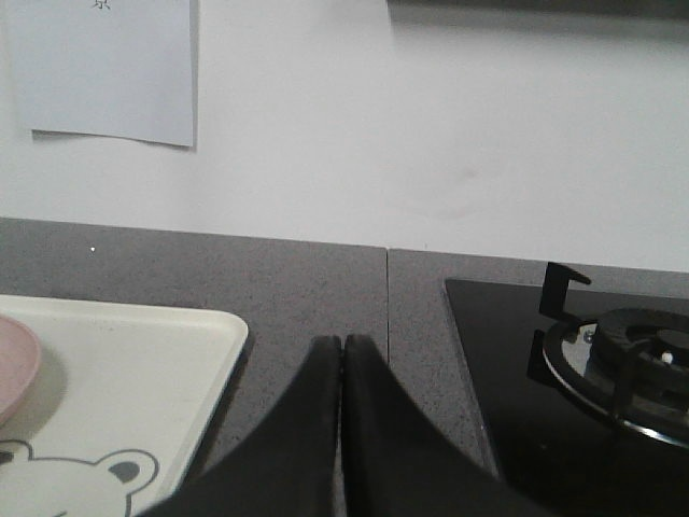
The camera is separated from pixel (38, 304) by 43.8 cm.
The distance between the camera and pixel (201, 471) comes out to 28.2 cm.
The camera sees pixel (128, 218) at a depth of 66.7 cm.
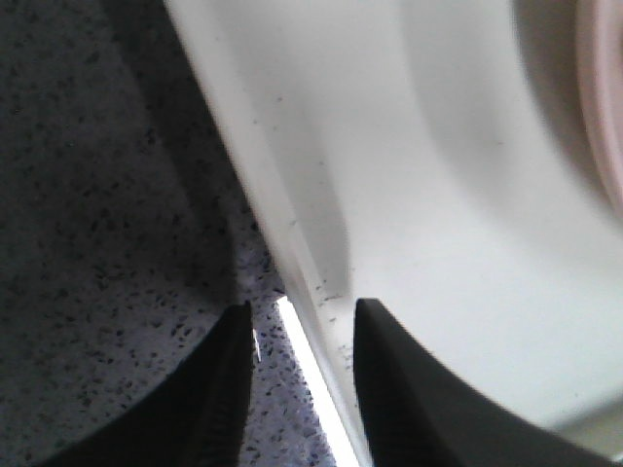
The camera is separated from pixel (424, 198) by 13.2 cm.
The distance between the camera and pixel (311, 226) comes out to 12.9 cm.
The camera sees pixel (148, 144) at a depth of 12.1 cm.
